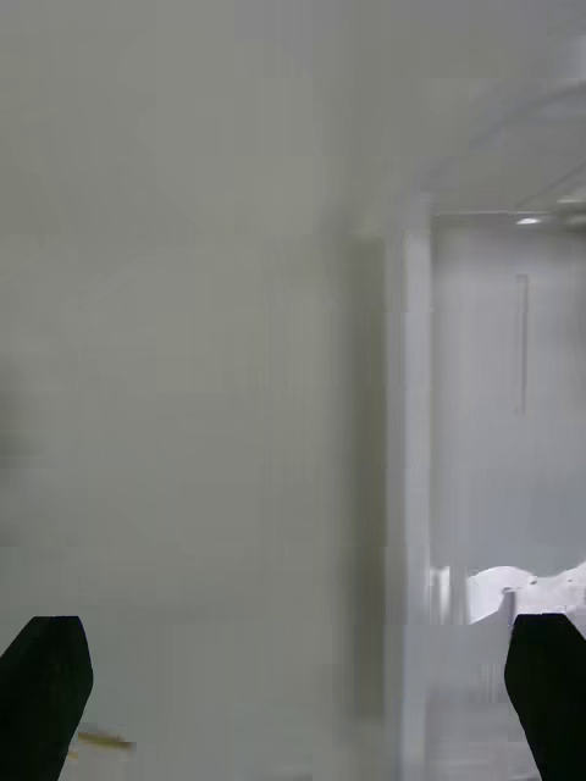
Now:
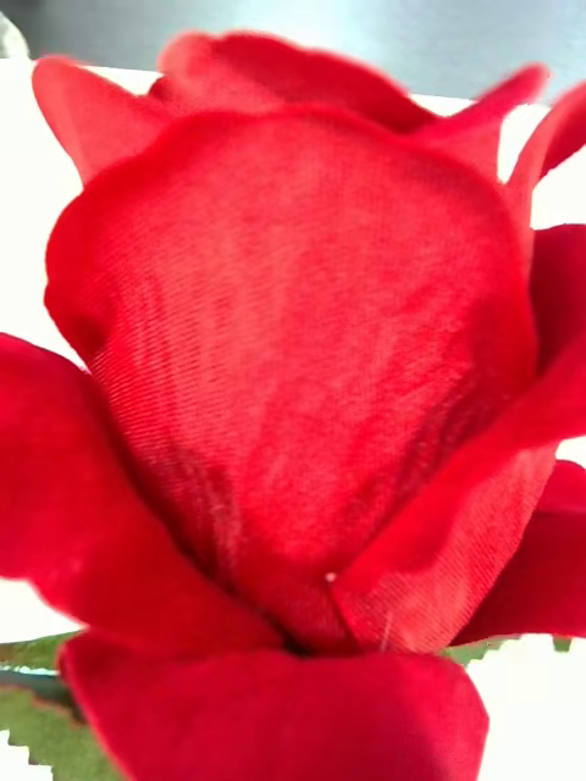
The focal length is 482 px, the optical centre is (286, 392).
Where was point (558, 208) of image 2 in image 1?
out of view
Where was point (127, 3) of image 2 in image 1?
out of view
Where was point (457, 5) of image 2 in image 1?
out of view
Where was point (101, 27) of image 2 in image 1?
out of view
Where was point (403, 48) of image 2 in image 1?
out of view
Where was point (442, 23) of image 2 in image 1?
out of view
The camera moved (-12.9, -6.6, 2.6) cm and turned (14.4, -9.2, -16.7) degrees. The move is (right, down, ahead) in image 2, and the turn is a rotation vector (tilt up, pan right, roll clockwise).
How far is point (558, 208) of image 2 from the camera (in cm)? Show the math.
Same point in image 1: out of view, so can't triangulate
Depth ~ 26.0 cm
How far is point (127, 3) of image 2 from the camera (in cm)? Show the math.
Same point in image 1: out of view, so can't triangulate
Depth ~ 31.6 cm
